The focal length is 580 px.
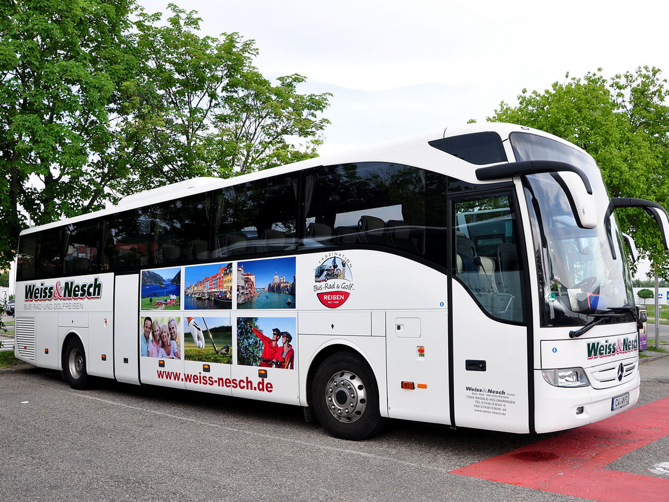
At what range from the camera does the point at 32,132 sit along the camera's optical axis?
1331 centimetres

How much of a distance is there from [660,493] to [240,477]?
380 cm

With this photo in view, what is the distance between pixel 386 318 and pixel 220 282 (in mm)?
3133

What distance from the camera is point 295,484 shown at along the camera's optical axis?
17.6 feet

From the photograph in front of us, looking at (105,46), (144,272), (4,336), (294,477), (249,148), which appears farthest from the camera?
(4,336)

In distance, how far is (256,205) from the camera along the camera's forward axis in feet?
27.8

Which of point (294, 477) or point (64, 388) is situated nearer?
point (294, 477)

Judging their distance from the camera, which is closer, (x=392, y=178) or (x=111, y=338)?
(x=392, y=178)

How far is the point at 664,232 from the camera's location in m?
6.51

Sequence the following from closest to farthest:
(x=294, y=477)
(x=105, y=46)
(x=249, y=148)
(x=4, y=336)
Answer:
(x=294, y=477) → (x=105, y=46) → (x=249, y=148) → (x=4, y=336)

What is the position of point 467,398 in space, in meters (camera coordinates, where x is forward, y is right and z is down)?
(6.00, 1.38, 1.53)

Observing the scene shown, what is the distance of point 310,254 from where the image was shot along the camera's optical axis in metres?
7.59

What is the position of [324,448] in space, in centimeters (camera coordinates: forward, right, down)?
(676, -11, 229)

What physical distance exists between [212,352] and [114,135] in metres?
9.75

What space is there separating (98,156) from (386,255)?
40.2ft

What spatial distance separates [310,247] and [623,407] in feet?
13.4

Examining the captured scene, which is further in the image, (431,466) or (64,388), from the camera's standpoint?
(64,388)

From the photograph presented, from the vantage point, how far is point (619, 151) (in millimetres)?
16131

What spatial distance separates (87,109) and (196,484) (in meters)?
11.4

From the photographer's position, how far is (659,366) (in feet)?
52.6

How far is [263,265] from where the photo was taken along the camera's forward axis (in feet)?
26.9

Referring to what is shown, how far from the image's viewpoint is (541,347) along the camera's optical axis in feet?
18.3

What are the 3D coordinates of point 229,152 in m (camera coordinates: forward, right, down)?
(18.75, -3.36, -3.16)
